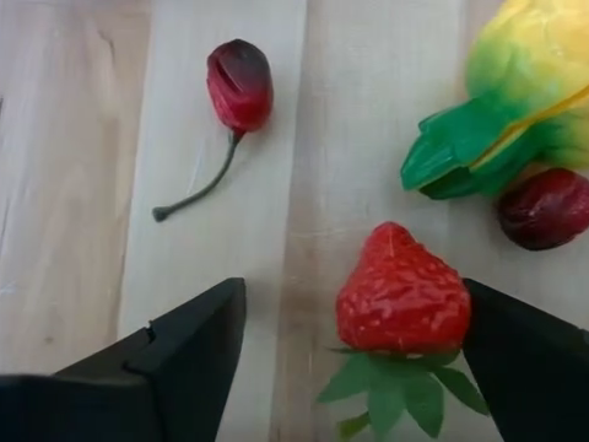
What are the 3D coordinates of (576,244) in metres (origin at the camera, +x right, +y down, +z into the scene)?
(0.084, 0.007, 0.114)

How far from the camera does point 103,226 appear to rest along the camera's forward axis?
0.368 ft

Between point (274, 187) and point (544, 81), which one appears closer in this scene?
point (544, 81)

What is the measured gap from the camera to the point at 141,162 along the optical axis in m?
0.113

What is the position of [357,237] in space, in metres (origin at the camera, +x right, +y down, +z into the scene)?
(0.018, 0.005, 0.113)

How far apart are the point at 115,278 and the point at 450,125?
96 mm

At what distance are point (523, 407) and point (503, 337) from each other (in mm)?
13

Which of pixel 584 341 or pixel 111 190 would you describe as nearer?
pixel 584 341

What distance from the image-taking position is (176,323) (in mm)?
78

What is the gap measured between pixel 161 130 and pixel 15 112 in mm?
40

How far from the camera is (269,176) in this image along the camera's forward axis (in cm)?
11.4

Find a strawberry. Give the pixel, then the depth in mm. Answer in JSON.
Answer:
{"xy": [401, 295], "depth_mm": 87}

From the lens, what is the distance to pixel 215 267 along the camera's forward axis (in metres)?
0.112

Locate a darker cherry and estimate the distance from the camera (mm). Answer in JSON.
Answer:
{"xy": [547, 205], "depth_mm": 97}

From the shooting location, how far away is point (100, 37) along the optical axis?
0.378 feet

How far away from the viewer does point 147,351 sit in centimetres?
6.6

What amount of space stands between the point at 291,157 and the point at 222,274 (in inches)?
1.50

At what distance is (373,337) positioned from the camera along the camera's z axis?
3.49 inches

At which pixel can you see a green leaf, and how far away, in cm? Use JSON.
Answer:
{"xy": [470, 138], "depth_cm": 8.9}
